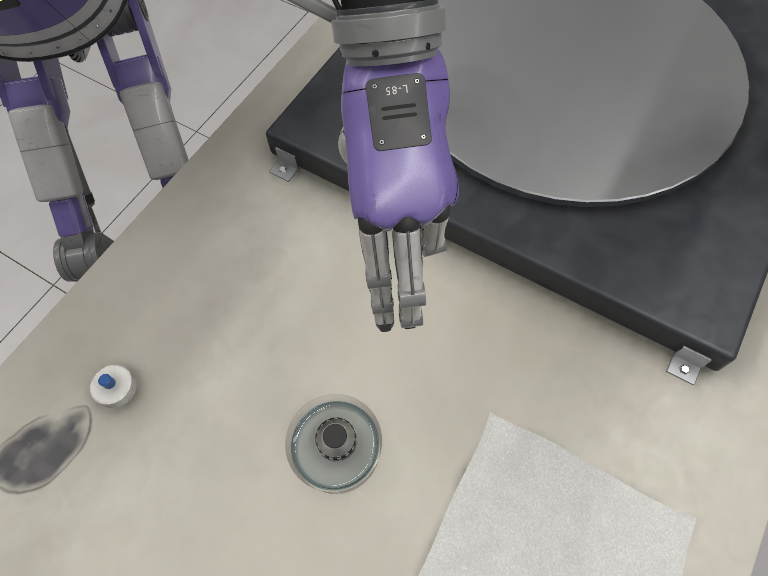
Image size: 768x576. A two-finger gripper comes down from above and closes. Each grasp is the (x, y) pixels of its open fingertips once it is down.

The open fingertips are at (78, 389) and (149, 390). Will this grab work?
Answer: Yes

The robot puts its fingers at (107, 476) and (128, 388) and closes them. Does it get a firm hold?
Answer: No

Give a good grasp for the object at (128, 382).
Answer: [[92, 413], [136, 361]]

